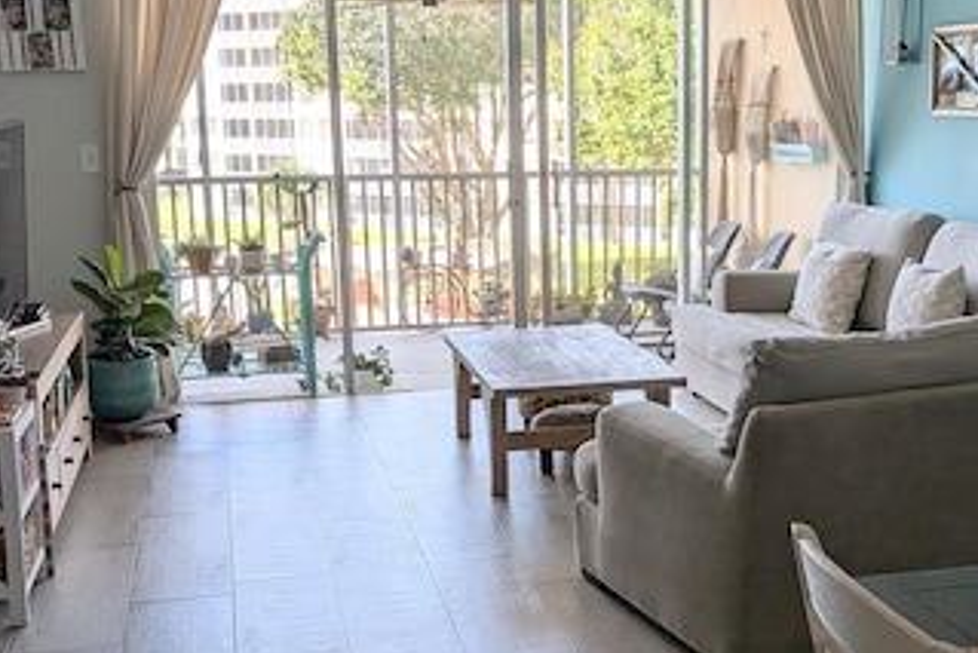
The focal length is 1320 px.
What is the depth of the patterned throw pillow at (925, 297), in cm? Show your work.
Edge pixels: (889, 298), (967, 298)
Real size ~ 30.9 cm
Apparent size = 967 - 889 = 78 px
Distance = focal length * real size / apparent size = 1320 * 30.9 / 78 = 522.9 cm
